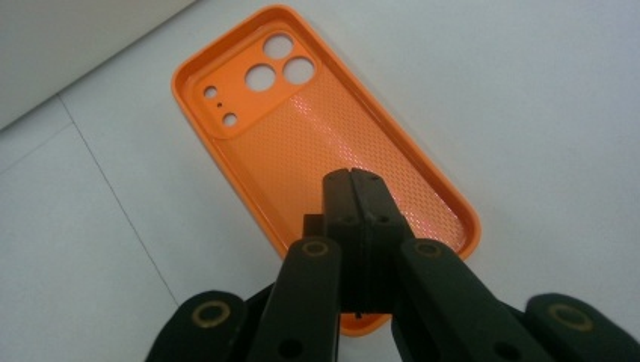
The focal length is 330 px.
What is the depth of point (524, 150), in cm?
14.6
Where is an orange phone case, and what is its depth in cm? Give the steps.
Pixel: (307, 128)
Edge pixels: (257, 220), (382, 108)
Apparent size = sqrt((382 - 257)^2 + (220 - 108)^2) = 168 px
Actual size: about 7.9 cm
Depth = focal length * actual size / apparent size = 330 * 7.9 / 168 = 15.5 cm
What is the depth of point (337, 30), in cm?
17.4
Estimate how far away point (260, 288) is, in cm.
14.5
